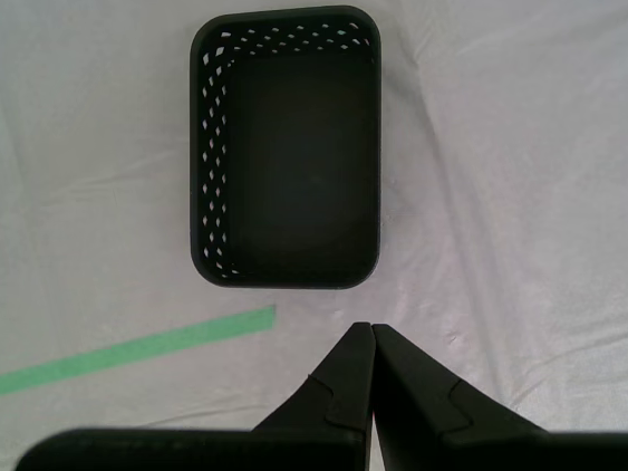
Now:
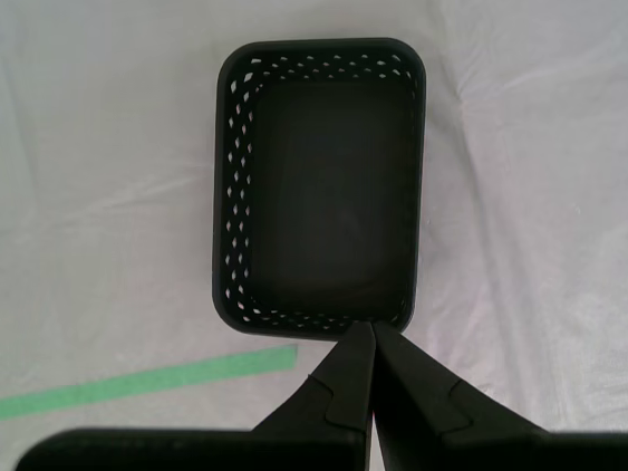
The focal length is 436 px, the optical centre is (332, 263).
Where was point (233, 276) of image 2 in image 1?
[211, 237]
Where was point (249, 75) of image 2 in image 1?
[220, 49]
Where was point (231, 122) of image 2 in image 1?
[204, 92]
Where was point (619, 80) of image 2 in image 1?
[560, 42]
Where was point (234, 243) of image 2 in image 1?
[211, 207]
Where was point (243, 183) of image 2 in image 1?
[219, 151]
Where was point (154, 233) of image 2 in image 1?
[136, 206]
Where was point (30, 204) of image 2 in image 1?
[16, 185]
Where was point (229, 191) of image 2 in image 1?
[204, 156]
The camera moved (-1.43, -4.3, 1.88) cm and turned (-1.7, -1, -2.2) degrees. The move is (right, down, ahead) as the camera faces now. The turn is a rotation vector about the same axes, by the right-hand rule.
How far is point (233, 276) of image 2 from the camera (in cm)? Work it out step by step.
Match in image 1: (211, 237)
Lens distortion: small
Without the rotation = (211, 237) rotated by (1.7, 1, 2.2) degrees = (220, 220)
Disparity in y = 220 - 276 = -56 px
Pixels from centre = 220 - 263 = -43 px
Depth = (focal length * move down - pixels from centre * move ahead) / disparity = (436 * (-4.3) - (-43) * 1.88) / (-56) = (-1874.8 - (-80.84)) / (-56) = -1793.96 / (-56) = 32.0 cm
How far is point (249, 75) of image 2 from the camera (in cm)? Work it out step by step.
Match in image 1: (220, 49)
Lens distortion: small
Without the rotation = (220, 49) rotated by (1.7, 1, 2.2) degrees = (235, 30)
Disparity in y = 30 - 75 = -45 px
Pixels from centre = 30 - 263 = -233 px
Depth = (focal length * move down - pixels from centre * move ahead) / disparity = (436 * (-4.3) - (-233) * 1.88) / (-45) = (-1874.8 - (-438.04)) / (-45) = -1436.76 / (-45) = 31.9 cm
